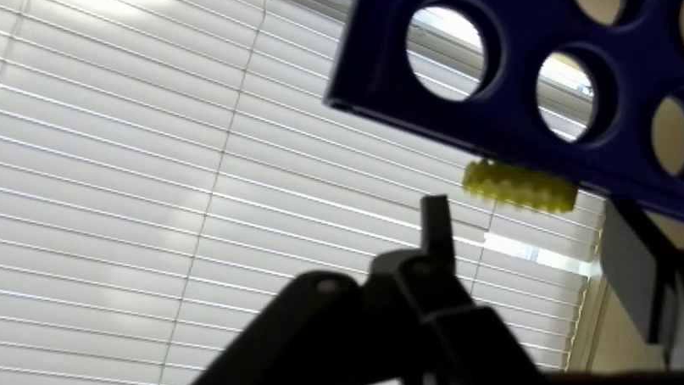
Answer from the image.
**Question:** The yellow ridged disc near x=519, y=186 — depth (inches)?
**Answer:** 6.0 in

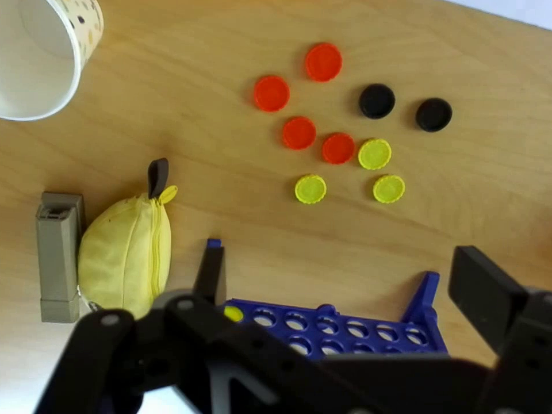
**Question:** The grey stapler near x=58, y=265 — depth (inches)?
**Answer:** 16.2 in

